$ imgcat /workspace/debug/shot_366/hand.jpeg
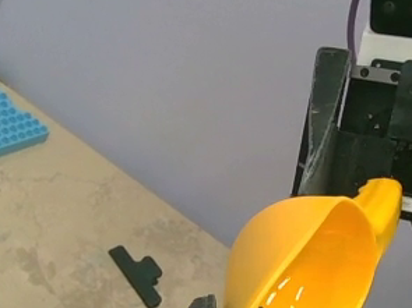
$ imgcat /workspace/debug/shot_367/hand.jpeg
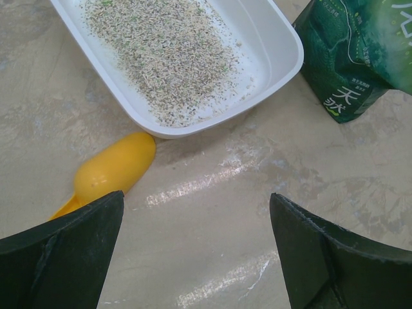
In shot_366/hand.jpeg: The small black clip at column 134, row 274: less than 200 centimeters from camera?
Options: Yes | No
Yes
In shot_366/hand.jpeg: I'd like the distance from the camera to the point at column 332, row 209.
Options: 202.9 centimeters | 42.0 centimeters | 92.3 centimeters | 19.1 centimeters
19.1 centimeters
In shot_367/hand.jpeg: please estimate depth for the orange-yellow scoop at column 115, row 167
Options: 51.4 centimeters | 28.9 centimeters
28.9 centimeters
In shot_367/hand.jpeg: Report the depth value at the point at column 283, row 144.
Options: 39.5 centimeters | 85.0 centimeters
39.5 centimeters
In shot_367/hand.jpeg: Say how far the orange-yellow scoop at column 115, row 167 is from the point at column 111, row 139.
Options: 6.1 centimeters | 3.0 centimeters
6.1 centimeters
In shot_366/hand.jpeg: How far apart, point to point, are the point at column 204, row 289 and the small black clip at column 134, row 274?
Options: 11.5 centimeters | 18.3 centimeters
11.5 centimeters
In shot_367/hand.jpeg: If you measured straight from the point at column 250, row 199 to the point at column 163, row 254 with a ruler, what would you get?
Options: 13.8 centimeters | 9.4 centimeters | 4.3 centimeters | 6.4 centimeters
13.8 centimeters
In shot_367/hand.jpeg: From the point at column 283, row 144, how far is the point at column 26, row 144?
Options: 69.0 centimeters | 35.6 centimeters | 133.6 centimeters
35.6 centimeters
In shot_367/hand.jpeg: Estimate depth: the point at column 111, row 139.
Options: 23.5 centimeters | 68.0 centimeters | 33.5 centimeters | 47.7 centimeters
33.5 centimeters
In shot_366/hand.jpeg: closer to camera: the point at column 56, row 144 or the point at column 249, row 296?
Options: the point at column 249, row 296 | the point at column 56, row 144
the point at column 249, row 296
